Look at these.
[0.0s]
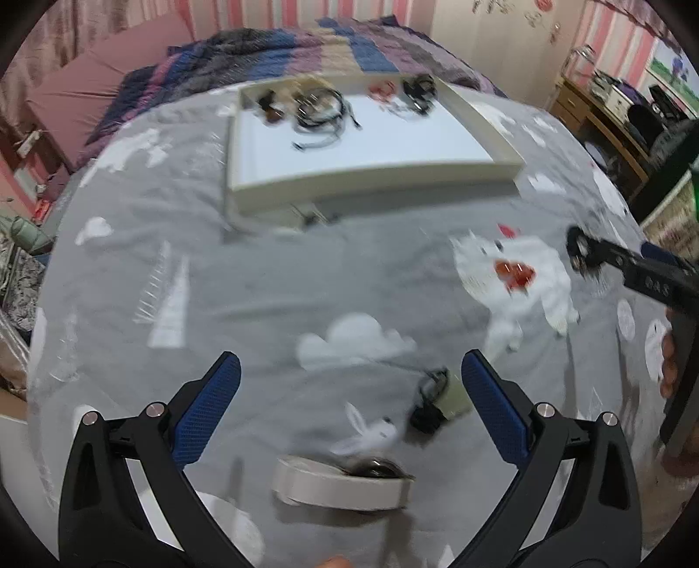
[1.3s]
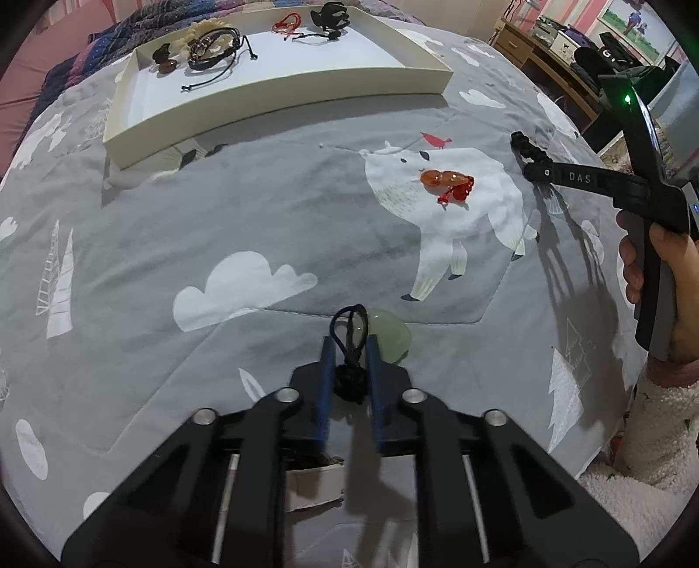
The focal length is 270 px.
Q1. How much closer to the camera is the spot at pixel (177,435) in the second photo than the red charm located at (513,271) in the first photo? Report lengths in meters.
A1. 0.160

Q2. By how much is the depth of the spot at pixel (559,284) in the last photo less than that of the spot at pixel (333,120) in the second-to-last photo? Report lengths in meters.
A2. 0.108

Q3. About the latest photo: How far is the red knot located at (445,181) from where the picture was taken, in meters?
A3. 0.178

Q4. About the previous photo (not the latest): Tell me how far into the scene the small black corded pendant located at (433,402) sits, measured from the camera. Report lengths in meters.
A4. 0.154

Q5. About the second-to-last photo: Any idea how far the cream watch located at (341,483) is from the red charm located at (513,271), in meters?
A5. 0.219

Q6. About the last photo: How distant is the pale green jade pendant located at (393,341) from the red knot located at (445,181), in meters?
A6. 0.121

